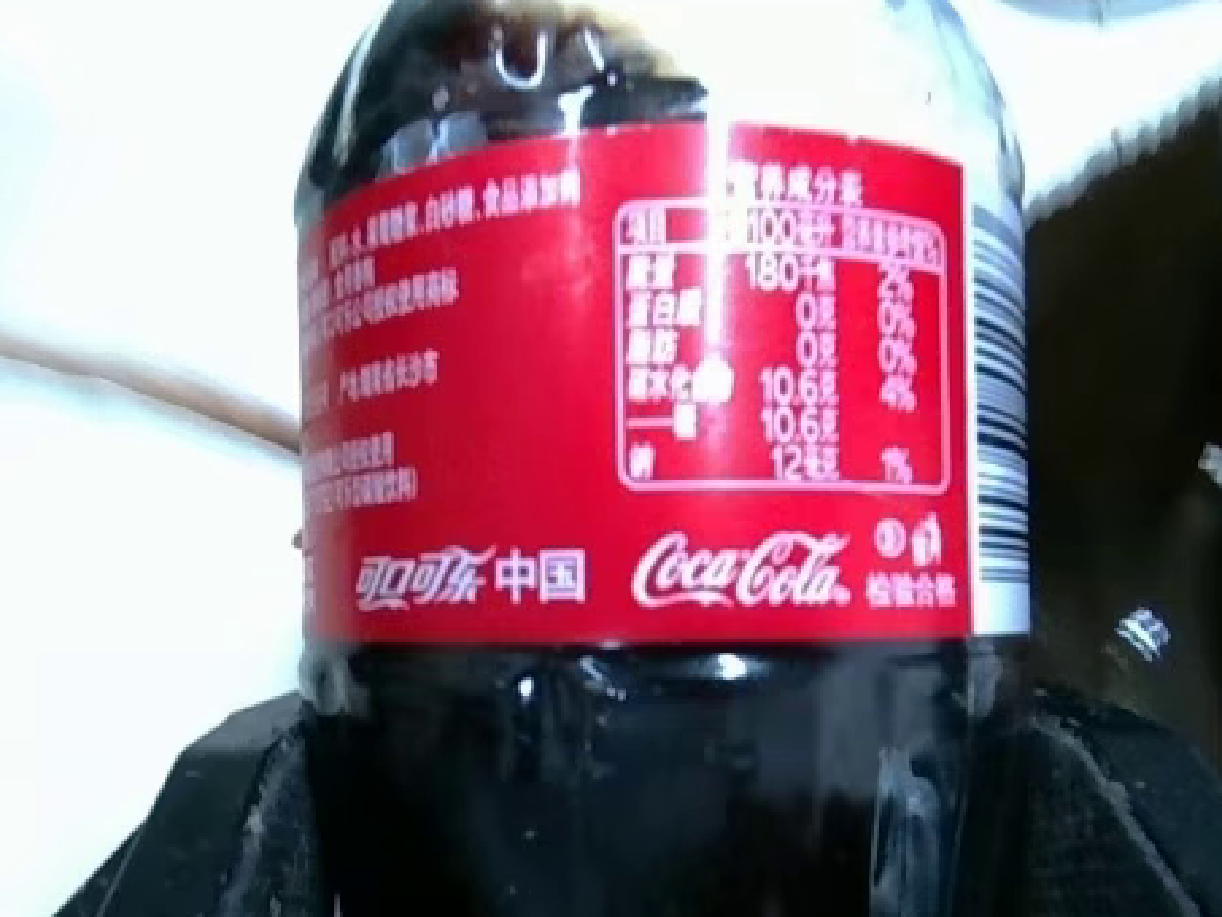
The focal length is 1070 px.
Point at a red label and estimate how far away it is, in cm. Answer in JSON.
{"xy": [635, 378], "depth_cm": 6.9}
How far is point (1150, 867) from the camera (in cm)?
6.7
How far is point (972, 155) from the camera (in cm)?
7.8
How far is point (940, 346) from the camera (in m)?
0.074
